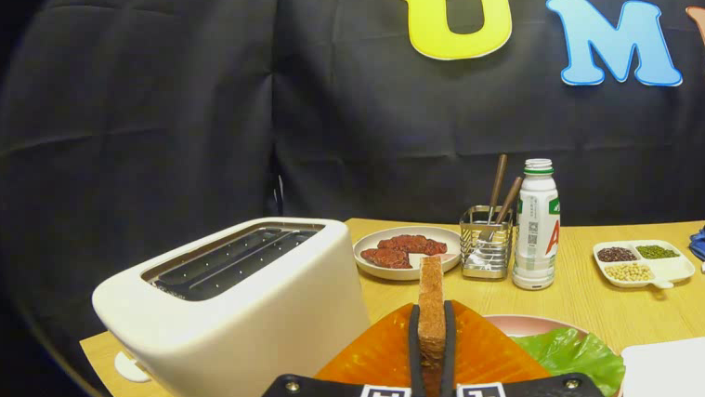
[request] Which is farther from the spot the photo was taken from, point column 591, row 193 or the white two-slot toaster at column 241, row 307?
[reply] point column 591, row 193
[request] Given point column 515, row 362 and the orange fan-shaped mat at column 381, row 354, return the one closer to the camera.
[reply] point column 515, row 362
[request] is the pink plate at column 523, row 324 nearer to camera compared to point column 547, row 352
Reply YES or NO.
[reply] NO
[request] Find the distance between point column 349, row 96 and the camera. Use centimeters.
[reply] ~78.2 cm
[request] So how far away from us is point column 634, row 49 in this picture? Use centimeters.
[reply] ~38.0 cm
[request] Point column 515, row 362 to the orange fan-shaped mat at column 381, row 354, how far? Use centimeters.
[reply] ~4.8 cm
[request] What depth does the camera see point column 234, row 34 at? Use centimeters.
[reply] ~73.9 cm
